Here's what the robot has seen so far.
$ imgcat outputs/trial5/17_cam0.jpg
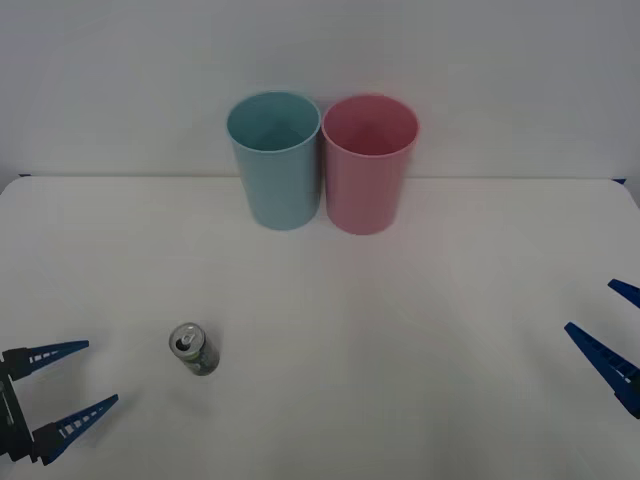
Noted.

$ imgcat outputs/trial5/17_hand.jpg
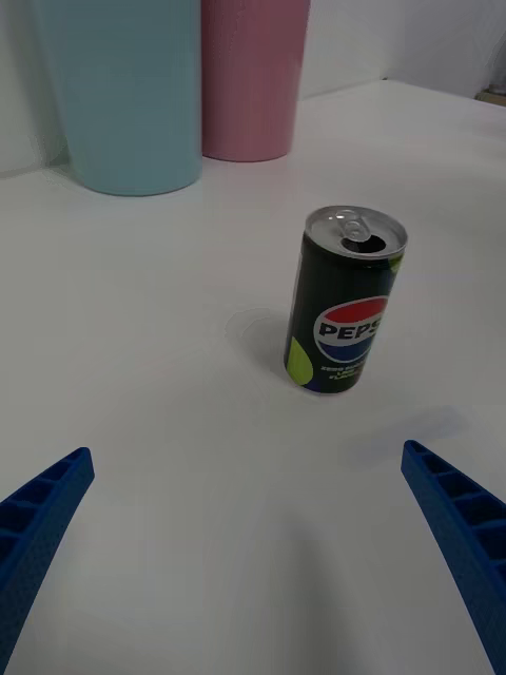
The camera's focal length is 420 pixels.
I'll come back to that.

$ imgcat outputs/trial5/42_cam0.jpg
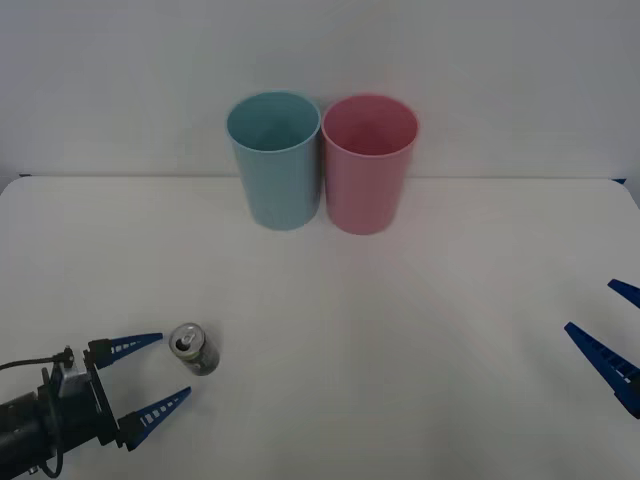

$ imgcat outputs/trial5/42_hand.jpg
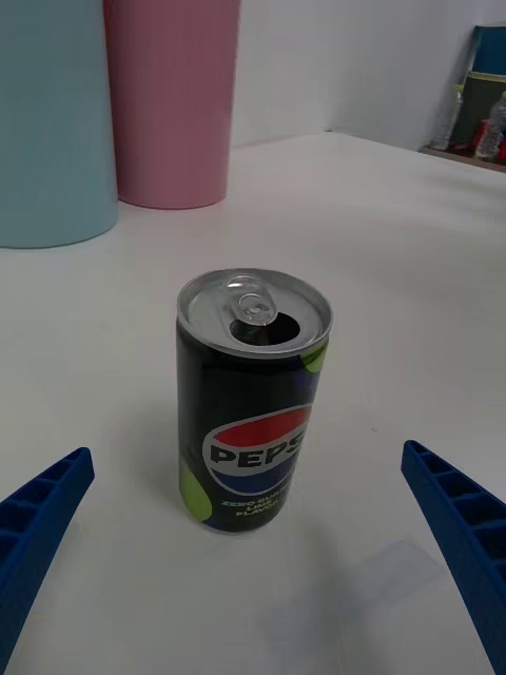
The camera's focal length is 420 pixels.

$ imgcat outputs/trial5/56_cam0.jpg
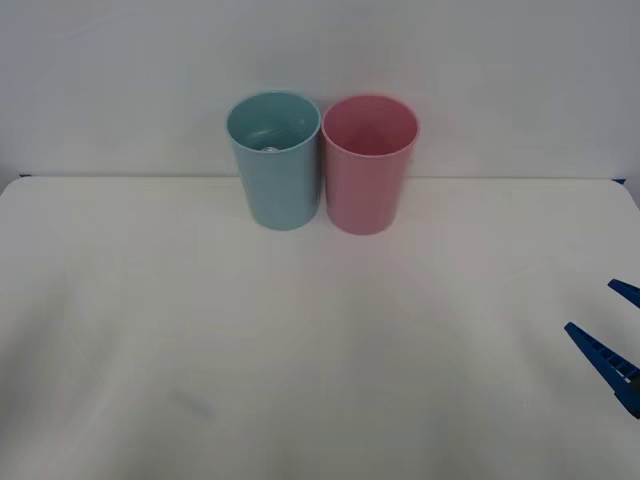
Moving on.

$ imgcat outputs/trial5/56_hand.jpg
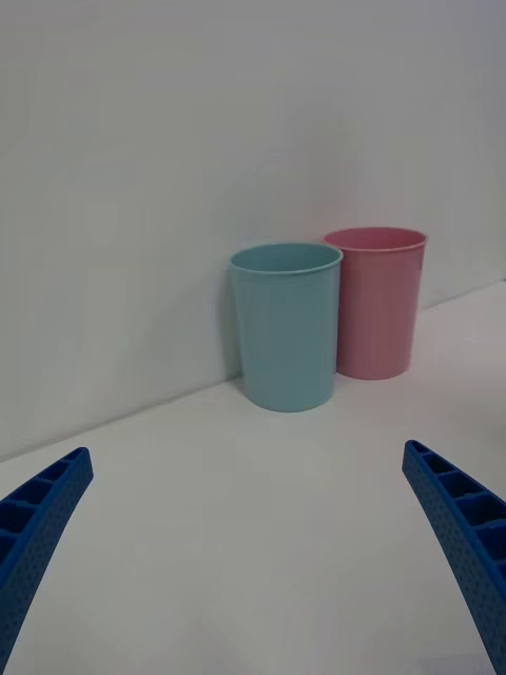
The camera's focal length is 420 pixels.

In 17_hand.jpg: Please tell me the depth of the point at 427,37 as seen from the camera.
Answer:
about 96.9 centimeters
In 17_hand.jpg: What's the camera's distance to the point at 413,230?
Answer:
about 42.6 centimeters
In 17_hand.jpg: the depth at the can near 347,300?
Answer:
about 21.0 centimeters
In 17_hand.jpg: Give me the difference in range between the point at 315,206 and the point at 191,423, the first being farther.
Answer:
about 21.5 centimeters
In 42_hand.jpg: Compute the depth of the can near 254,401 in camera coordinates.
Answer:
about 13.0 centimeters
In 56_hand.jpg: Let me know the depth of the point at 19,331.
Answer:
about 53.9 centimeters
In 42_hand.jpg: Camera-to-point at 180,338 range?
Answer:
about 13.2 centimeters
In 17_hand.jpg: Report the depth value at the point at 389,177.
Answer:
about 52.5 centimeters
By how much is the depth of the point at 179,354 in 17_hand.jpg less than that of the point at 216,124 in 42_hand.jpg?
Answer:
15.8 centimeters
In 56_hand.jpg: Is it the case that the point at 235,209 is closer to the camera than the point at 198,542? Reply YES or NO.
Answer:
NO
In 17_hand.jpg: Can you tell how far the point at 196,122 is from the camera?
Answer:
about 44.5 centimeters
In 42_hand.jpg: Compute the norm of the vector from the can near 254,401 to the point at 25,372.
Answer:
about 17.9 centimeters
